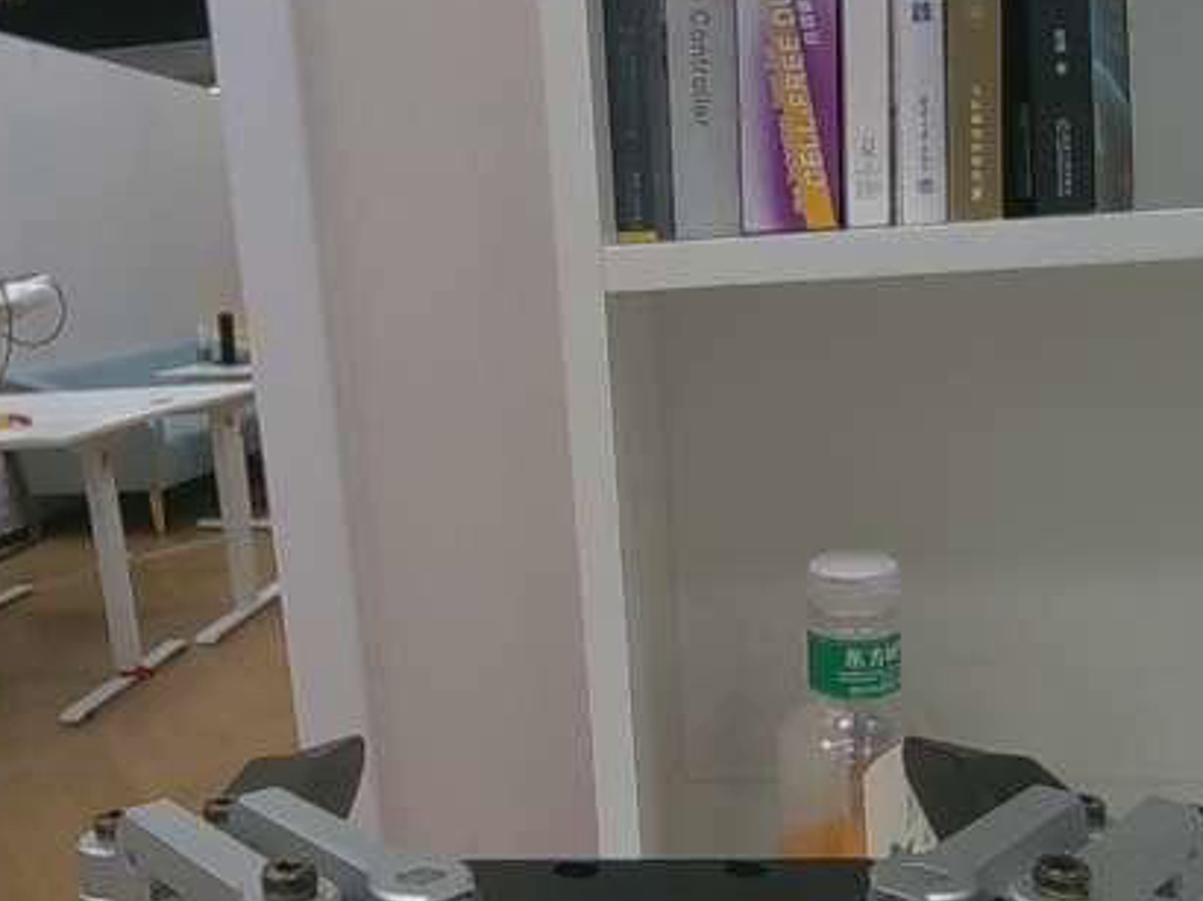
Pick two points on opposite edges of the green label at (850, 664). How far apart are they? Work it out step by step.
Physical span ≈ 3.7 cm
Edge pixels: (811, 664), (899, 664)
Apparent span = 899 - 811 = 88 px
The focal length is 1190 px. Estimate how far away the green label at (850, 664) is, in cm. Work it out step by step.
Distance from the camera = focal length × physical span / apparent span = 1190 × 3.7 / 88 = 50.0 cm
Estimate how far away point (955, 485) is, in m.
0.699
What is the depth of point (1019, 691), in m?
0.722
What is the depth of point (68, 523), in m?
4.726
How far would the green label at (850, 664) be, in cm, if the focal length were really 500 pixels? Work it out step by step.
Distance from the camera = focal length × physical span / apparent span = 500 × 3.7 / 88 = 21.0 cm
